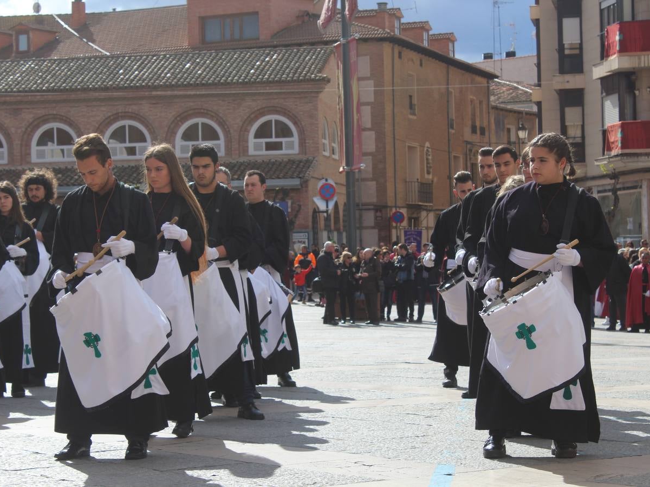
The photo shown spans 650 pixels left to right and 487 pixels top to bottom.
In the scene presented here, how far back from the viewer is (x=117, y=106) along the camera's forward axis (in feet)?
149

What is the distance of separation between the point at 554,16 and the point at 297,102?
9.90 metres

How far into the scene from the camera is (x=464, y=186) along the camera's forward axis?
11203mm

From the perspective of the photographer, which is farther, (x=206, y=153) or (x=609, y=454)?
(x=206, y=153)

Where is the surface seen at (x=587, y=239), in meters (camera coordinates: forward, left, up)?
(7.14, -1.59, 0.02)

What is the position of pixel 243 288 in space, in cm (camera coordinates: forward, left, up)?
(942, 65, -36)

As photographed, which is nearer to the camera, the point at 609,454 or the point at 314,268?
the point at 609,454

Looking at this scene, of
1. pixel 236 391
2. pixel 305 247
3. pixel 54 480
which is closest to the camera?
pixel 54 480

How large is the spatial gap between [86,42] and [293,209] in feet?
80.6

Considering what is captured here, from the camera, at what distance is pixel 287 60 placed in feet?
148

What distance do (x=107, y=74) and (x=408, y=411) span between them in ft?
128

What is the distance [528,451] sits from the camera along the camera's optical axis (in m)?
7.24

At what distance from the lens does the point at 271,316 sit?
11.3 m

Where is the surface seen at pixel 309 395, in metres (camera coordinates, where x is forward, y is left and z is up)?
(10.58, 0.14, -1.37)

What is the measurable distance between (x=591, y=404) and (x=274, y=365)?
4.72m

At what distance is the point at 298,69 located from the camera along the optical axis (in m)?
44.2

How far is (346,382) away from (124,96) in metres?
35.0

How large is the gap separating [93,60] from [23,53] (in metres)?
15.7

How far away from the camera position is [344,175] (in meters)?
51.5

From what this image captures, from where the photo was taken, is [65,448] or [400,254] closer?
[65,448]

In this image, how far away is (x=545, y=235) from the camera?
23.4ft

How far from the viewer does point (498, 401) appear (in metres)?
6.99

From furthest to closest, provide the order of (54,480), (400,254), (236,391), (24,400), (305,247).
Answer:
(305,247), (400,254), (24,400), (236,391), (54,480)
